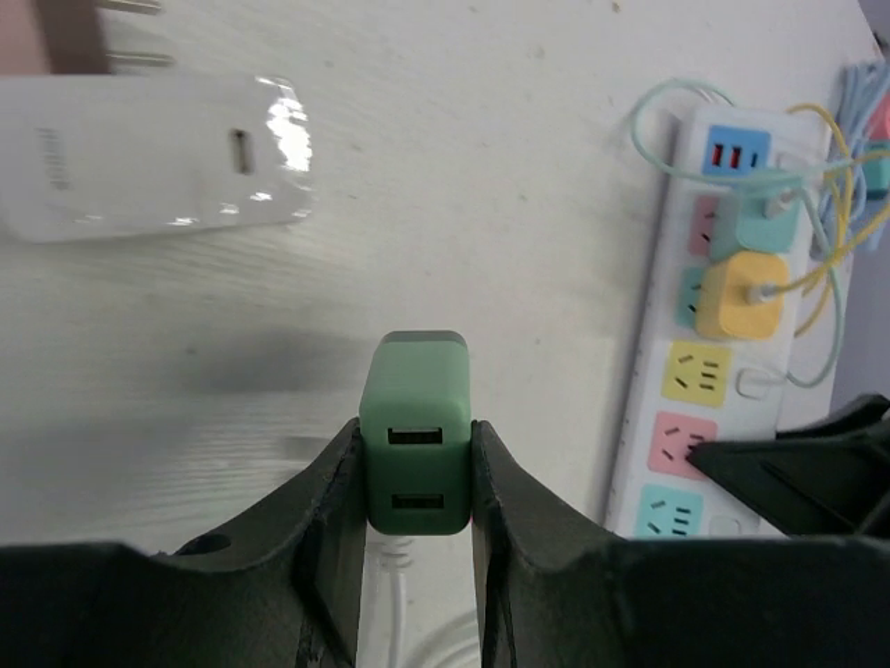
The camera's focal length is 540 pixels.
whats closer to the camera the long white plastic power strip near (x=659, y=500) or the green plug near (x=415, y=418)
Looks like the green plug.
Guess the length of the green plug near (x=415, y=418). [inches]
around 2.1 in
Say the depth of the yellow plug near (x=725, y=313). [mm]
The yellow plug near (x=725, y=313) sits about 276 mm away.
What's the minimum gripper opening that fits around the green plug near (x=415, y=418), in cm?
About 2.5 cm, judging by the image.
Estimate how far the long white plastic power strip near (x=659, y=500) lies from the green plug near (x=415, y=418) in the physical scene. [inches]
That's roughly 9.2 in.
